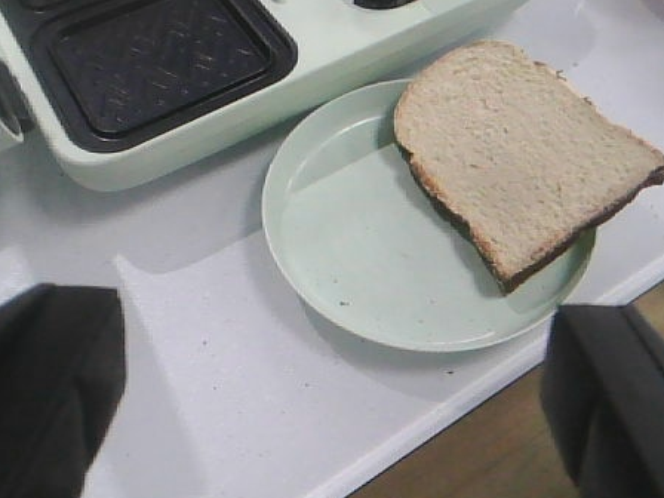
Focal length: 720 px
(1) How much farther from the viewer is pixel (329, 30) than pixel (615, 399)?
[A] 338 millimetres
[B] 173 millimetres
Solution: A
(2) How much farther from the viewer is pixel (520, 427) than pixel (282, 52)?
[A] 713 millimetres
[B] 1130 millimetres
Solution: A
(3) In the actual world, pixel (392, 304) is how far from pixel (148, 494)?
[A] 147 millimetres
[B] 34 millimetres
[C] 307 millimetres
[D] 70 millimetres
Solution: A
